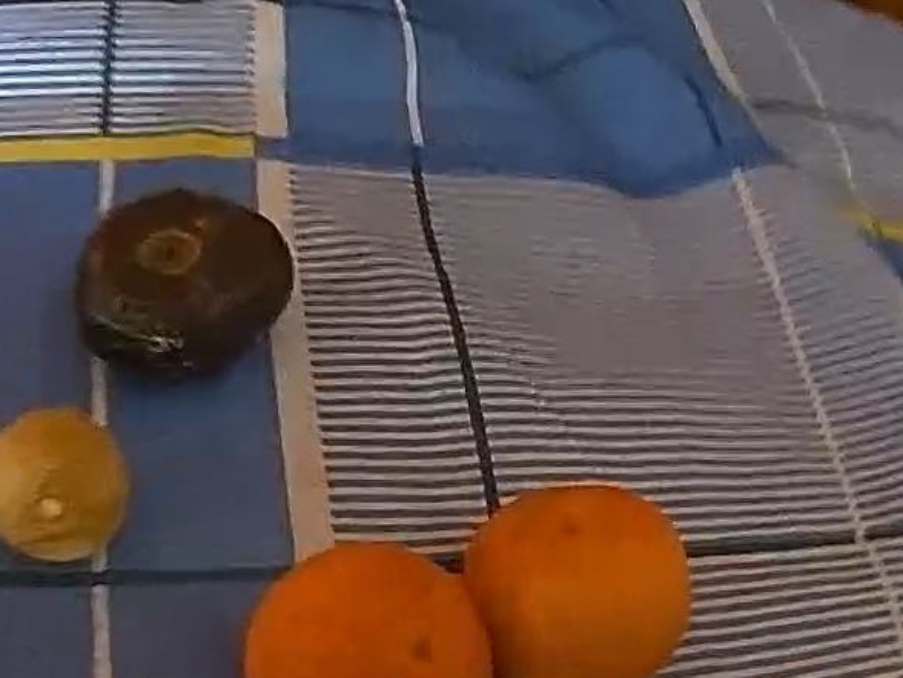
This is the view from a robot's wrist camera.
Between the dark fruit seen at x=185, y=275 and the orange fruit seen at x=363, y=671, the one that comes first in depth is the orange fruit.
